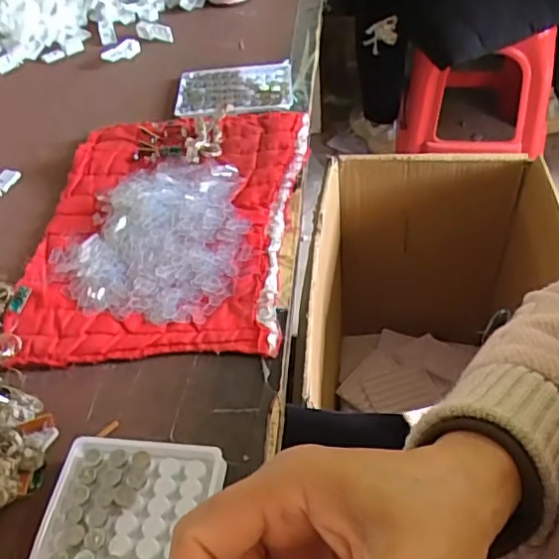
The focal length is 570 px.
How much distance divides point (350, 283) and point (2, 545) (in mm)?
851

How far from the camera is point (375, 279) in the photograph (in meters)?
1.109

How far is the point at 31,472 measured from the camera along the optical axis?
1.156ft

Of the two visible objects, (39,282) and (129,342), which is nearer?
(129,342)

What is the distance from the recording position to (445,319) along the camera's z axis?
1.158m

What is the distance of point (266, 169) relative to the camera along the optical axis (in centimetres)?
54.8

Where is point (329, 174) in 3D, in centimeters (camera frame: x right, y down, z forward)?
(7.6, -16.2, 88.5)

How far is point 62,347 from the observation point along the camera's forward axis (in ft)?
1.397

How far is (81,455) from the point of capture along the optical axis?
35.0cm

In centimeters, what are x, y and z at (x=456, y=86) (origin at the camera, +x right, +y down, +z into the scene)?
(52.4, -57.1, 170.4)

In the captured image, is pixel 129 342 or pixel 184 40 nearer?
pixel 129 342

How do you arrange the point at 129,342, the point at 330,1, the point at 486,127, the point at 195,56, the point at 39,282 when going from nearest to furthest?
1. the point at 129,342
2. the point at 39,282
3. the point at 195,56
4. the point at 486,127
5. the point at 330,1

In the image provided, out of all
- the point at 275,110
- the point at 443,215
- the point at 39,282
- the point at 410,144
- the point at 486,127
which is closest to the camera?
the point at 39,282

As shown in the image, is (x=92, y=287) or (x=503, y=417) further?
(x=92, y=287)

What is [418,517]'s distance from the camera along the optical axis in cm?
19.2

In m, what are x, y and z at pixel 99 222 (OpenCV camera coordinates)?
(-0.161, -0.051, 0.514)

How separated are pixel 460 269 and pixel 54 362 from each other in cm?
83.1

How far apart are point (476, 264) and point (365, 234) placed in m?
0.219

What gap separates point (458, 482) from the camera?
21.1cm

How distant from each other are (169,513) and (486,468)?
184 millimetres

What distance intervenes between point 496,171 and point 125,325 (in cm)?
67.9

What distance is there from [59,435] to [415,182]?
70.8cm

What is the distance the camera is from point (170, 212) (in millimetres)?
504
